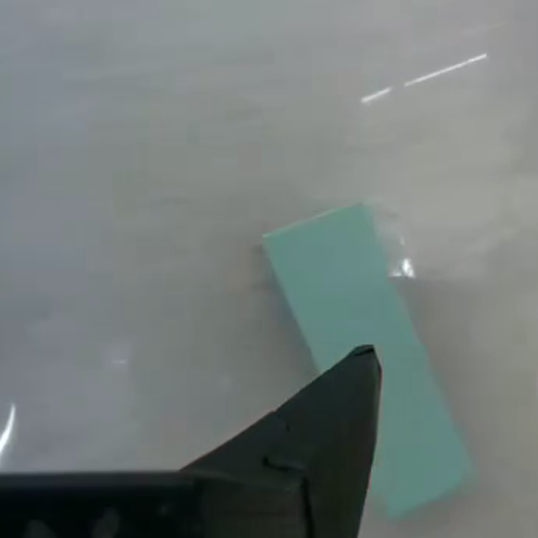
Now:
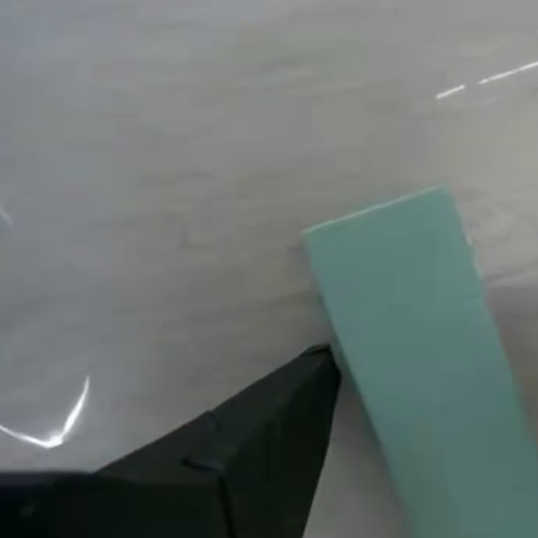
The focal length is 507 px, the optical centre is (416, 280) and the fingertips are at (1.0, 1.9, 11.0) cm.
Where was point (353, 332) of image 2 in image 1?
[306, 313]
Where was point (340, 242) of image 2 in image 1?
[293, 245]
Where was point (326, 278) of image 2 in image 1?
[285, 275]
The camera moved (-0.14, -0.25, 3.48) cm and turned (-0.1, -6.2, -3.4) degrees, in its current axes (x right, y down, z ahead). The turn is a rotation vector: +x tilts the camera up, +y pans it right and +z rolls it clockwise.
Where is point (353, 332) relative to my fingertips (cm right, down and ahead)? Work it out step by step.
Match in image 1: (306, 313)
Lens distortion: small
Without the rotation = (306, 313) rotated by (0.1, 6.2, 3.4) degrees = (361, 307)
Disparity in y = 307 − 332 = -25 px
Pixels from centre = 307 − 280 = 27 px
Depth = (focal length × move down − pixels from centre × move ahead) / disparity = (507 × (-0.25) − 27 × 3.48) / (-25) = (-126.75 − 93.96) / (-25) = -220.71 / (-25) = 8.8 cm
Right of the camera = (x − centre x) × depth / focal length = (353 − 416) × 8.8 / 507 = -1.1 cm
Down from the camera = (y − centre y) × depth / focal length = (332 − 280) × 8.8 / 507 = 0.9 cm
From the fingertips = (right, down, depth) − fingertips = (-1.1, 0.9, 8.8) − (1.0, 1.9, 11.0) = (-2.1, -1.0, -2.2) cm
Would the fingertips close on that exact spot? maybe
